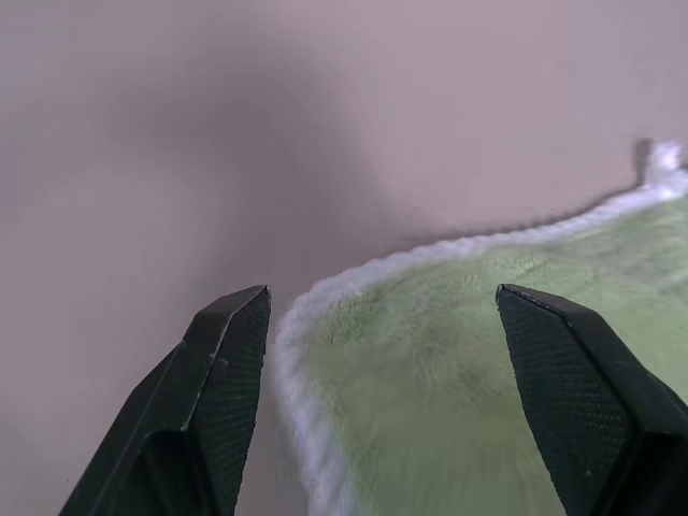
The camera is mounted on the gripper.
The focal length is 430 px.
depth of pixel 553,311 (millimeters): 79
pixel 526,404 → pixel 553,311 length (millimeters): 25
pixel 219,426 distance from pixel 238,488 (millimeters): 16
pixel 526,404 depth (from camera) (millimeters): 91
